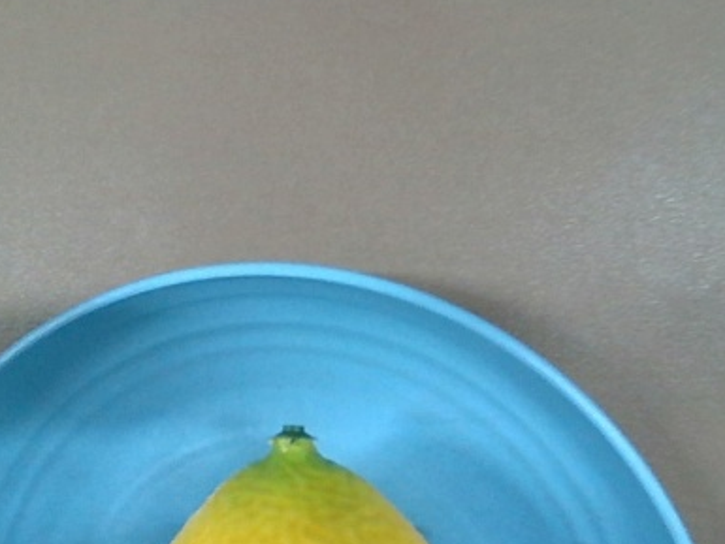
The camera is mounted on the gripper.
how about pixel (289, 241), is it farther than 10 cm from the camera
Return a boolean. True
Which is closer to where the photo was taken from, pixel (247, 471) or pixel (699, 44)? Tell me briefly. The nearer to the camera, of pixel (247, 471) and pixel (699, 44), is pixel (247, 471).
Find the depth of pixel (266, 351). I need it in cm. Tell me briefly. From where the picture was taken, pixel (266, 351) is about 16.5 cm away.
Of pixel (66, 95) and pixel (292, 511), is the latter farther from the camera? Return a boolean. False
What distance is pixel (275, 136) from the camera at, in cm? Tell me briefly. The camera sees pixel (275, 136) at a depth of 18.1 cm.
